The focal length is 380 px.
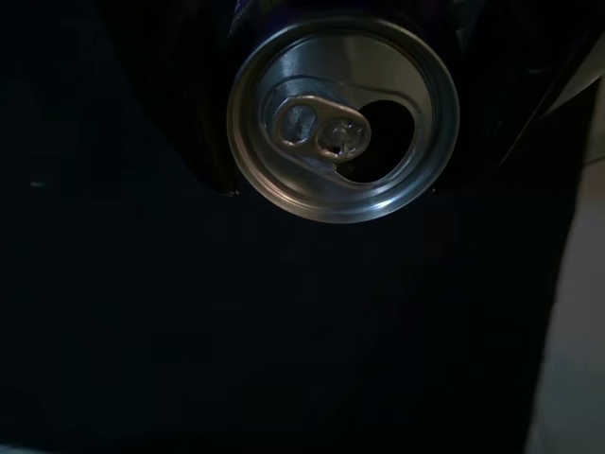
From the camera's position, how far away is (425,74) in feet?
0.24

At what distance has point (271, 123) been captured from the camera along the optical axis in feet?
0.26

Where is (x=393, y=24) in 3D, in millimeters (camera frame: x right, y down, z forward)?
(16, -38, 67)

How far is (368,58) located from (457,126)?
2.4cm

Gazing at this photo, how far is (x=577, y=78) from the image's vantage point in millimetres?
72

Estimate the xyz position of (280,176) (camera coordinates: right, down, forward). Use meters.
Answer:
(-0.006, -0.014, 0.092)

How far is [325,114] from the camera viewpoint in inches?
3.03

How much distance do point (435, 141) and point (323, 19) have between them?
3.5 centimetres

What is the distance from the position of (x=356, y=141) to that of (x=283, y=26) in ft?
0.09

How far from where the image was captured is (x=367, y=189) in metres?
0.09

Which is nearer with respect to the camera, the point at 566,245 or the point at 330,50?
the point at 330,50

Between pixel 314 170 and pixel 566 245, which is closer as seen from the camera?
pixel 314 170

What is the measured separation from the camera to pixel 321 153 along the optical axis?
0.09m

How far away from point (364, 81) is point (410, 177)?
0.085 feet

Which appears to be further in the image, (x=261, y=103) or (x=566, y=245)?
(x=566, y=245)

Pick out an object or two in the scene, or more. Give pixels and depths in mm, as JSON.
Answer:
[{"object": "can", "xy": [341, 117], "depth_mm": 78}]

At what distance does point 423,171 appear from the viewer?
0.09 metres

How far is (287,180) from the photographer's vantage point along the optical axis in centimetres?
9.2
